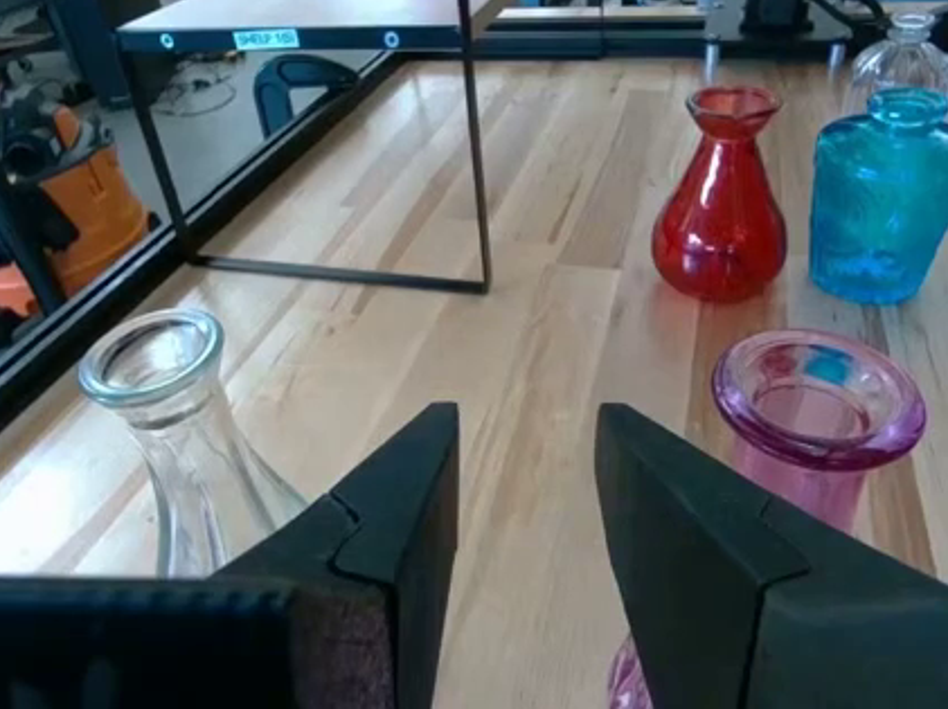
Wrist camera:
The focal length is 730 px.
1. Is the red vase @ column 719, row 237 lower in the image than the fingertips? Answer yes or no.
no
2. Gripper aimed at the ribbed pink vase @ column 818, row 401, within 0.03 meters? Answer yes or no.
no
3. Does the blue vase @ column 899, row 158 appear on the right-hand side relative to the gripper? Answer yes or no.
yes
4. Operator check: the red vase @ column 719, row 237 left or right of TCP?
right
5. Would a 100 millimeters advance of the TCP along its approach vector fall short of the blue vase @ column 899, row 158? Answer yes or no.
yes
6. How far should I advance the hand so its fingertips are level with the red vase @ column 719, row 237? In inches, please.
10.2 inches
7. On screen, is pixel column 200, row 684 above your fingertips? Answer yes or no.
no
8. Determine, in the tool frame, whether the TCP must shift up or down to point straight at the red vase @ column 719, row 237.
down
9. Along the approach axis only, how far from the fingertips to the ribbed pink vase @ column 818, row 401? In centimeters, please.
2.0 centimeters
